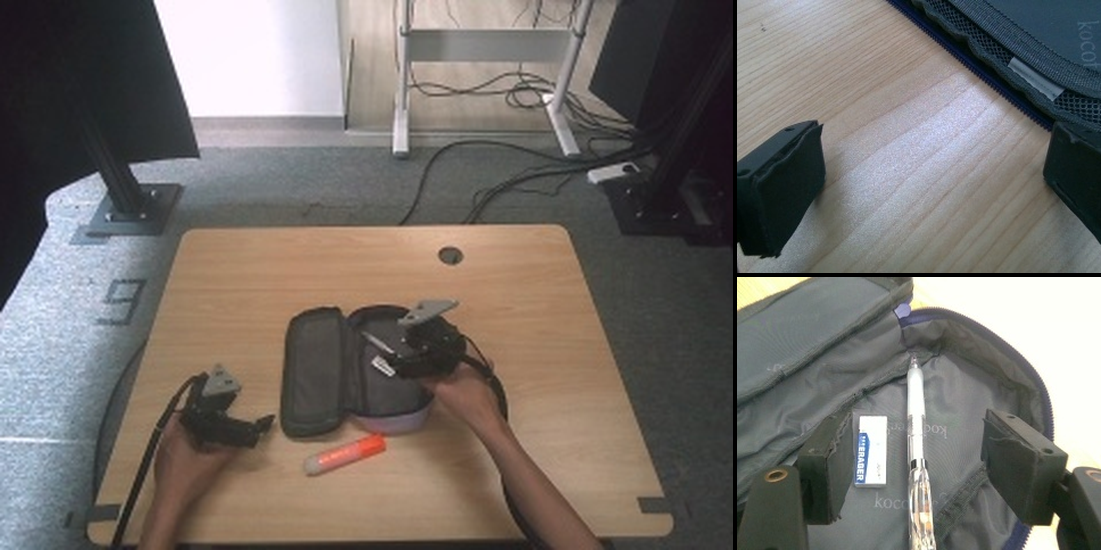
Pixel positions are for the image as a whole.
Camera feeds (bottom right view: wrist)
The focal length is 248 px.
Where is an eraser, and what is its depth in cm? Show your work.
Position in the image: (870, 450)
Edge pixels: (870, 487), (872, 416)
Size in pixels = sqrt((872 - 870)^2 + (487 - 416)^2) = 71 px
Real size: about 4.3 cm
Depth = focal length * real size / size in pixels = 248 * 4.3 / 71 = 15.0 cm
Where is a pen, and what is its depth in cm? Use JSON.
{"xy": [917, 442], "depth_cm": 14.7}
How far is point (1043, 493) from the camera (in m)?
0.073
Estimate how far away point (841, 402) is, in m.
0.169
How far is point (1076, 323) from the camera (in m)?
0.237
